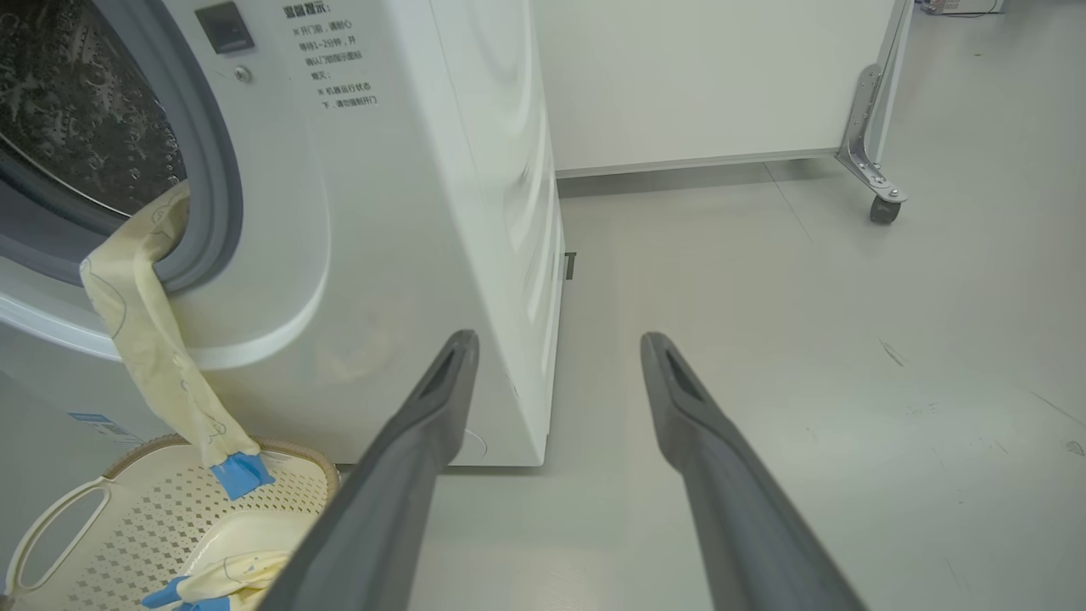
**The arm sets a ruler down so it separates the blue cuff at (243, 473) from the caster at (884, 209). Which side of the ruler is the blue cuff at (243, 473) on in the image, right or left?**
Left.

**From the camera's view, is the claim 'the blue cuff at (243, 473) is not left of the caster at (884, 209)' mistaken?**
Yes.

**If the robot shifts sideways to the camera's left, does it go toward or away from the basket at (167, 524)?**
Toward.

